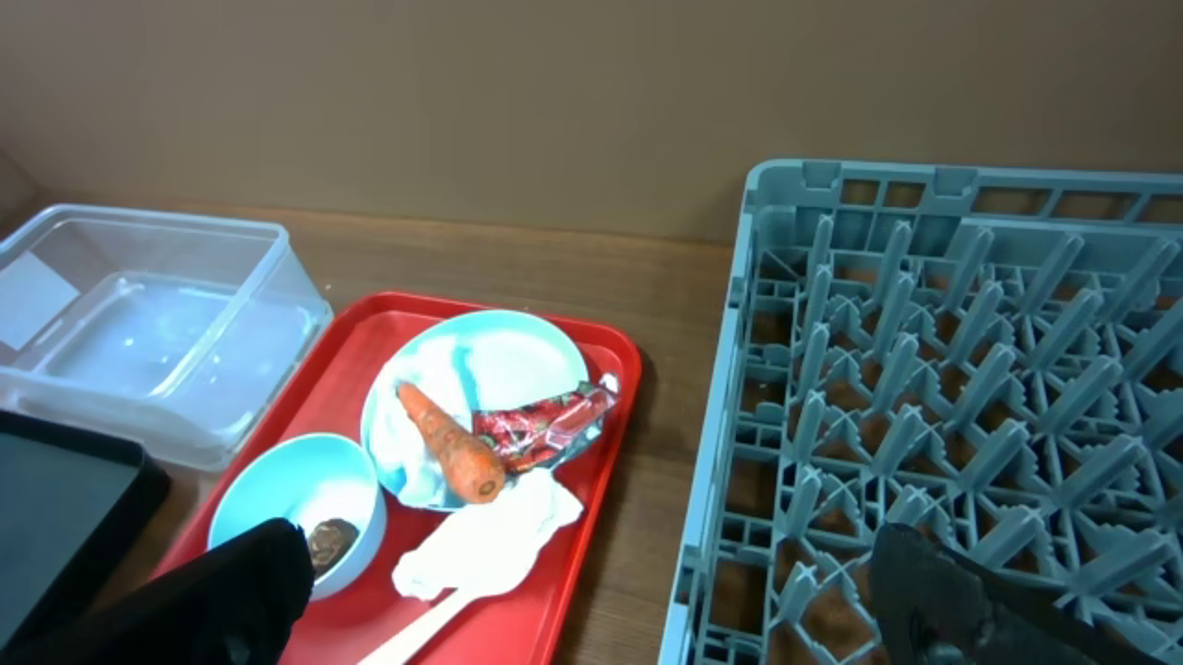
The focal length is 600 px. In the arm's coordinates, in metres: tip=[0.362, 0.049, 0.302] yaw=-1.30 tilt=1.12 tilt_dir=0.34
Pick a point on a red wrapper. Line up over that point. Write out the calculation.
Red wrapper: at (536, 435)
Going straight down, the gripper lands: below the picture
Error right in the picture ≈ -0.072 m
Error up in the picture ≈ 0.182 m
Picture right, in the arm's axes = (cos(yaw), sin(yaw)) = (cos(-1.30), sin(-1.30)) = (0.267, -0.964)
Picture up, in the arm's axes = (-sin(yaw), cos(yaw)) = (0.964, 0.267)
Move = error right * picture right + error up * picture up = -0.072 * (0.267, -0.964) + 0.182 * (0.964, 0.267) = (0.156, 0.118) m
New position = tip + move = (0.362, 0.049) + (0.156, 0.118) = (0.518, 0.167) m
Distance to move = sqrt(0.156^2 + 0.118^2) = 0.196 m
Lined up already (within 0.02 m)? 0.196 >= 0.02, so no
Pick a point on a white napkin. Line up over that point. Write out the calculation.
White napkin: at (494, 534)
Going straight down, the gripper lands: below the picture
Error right in the picture ≈ -0.096 m
Error up in the picture ≈ 0.111 m
Picture right, in the arm's axes = (cos(yaw), sin(yaw)) = (cos(-1.30), sin(-1.30)) = (0.267, -0.964)
Picture up, in the arm's axes = (-sin(yaw), cos(yaw)) = (0.964, 0.267)
Move = error right * picture right + error up * picture up = -0.096 * (0.267, -0.964) + 0.111 * (0.964, 0.267) = (0.081, 0.122) m
New position = tip + move = (0.362, 0.049) + (0.081, 0.122) = (0.443, 0.171) m
Distance to move = sqrt(0.081^2 + 0.122^2) = 0.146 m
Lined up already (within 0.02 m)? 0.146 >= 0.02, so no
